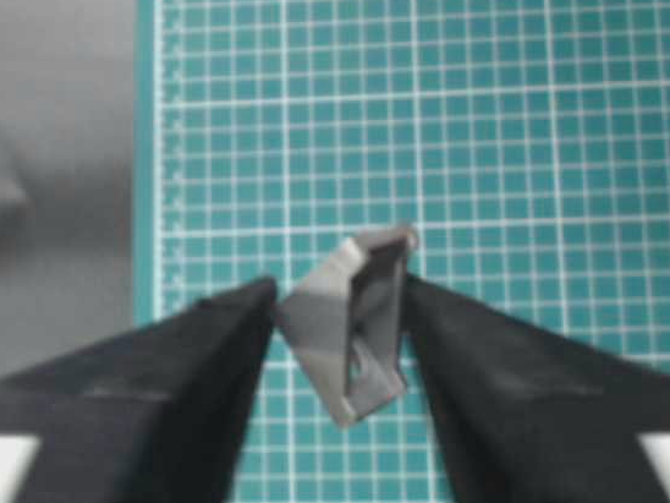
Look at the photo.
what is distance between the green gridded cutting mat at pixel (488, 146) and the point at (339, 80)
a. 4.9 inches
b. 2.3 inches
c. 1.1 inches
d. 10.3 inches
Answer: b
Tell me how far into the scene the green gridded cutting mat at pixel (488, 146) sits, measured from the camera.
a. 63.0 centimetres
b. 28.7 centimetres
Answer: b
